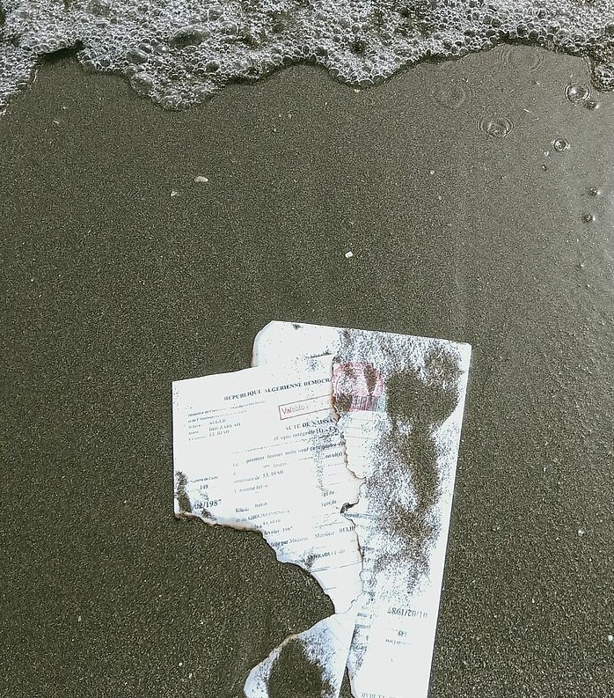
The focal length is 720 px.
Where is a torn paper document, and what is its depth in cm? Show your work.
Location: (271, 466)
Edges: (208, 376), (359, 592)
Size in pixels = √((359 − 208)² + (592 − 376)²) = 264 px
Physical size ≈ 18.5 cm
Depth = focal length × physical size / size in pixels = 720 × 18.5 / 264 = 50.5 cm
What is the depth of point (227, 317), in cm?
52.5
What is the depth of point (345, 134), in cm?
55.6
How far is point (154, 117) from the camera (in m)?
0.569
